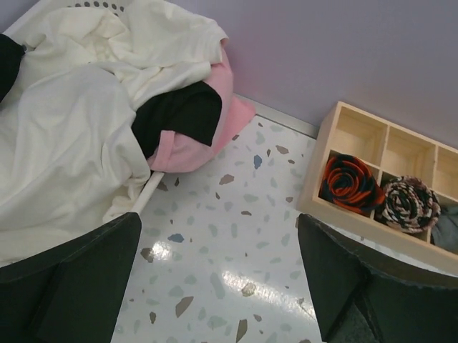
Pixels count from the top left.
Given the white basket located at (19, 30), is the cloth located at (411, 210) down or up from it in the picture?
A: up B: down
Answer: B
The cloth located at (411, 210) stays where it is. Does the white basket located at (19, 30) need to be moved left or right to reach it?
A: left B: right
Answer: B
Is 0.063m forward too short, in the sense that the gripper's fingertips would stop short of the cloth located at (411, 210)?
A: No B: Yes
Answer: B
